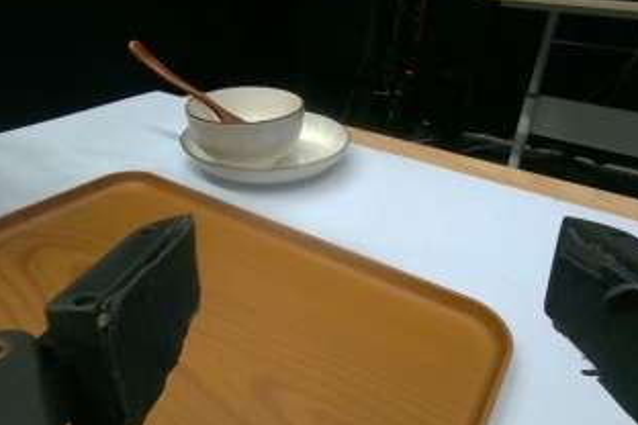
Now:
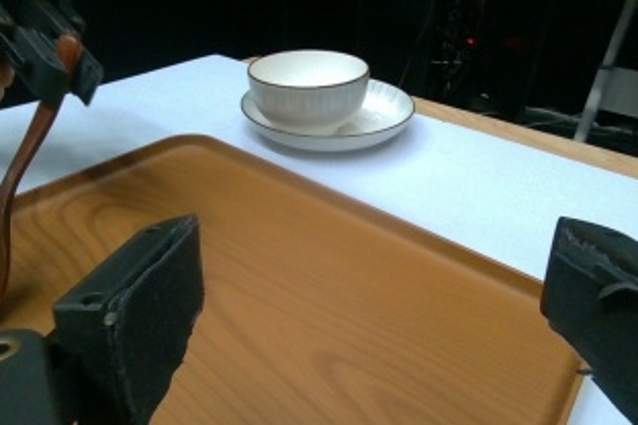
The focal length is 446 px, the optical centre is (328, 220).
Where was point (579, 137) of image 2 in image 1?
[513, 160]
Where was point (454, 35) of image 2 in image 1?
[394, 68]
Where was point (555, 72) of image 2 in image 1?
[488, 100]
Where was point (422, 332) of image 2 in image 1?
[357, 352]
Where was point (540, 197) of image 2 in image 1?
[468, 218]
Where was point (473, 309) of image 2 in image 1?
[405, 327]
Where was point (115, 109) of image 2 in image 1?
[51, 148]
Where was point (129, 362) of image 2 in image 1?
on the gripper
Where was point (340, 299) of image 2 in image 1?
[279, 326]
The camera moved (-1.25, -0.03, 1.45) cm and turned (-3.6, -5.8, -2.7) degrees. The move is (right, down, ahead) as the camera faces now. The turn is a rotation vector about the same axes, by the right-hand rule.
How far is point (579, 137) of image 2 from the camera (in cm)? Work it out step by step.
Same point in image 1: (513, 160)
Lens distortion: small
Corrected for the turn = (513, 160) rotated by (3.6, 5.8, 2.7) degrees = (574, 138)
Parallax in x = 574 - 579 = -5 px, too small to triangulate
Estimated depth ≈ 161.1 cm
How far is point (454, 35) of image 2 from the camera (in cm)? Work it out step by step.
Same point in image 1: (394, 68)
Lens distortion: small
Corrected for the turn = (394, 68) rotated by (3.6, 5.8, 2.7) degrees = (451, 37)
Parallax in x = 451 - 454 = -3 px, too small to triangulate
Estimated depth ≈ 193.1 cm
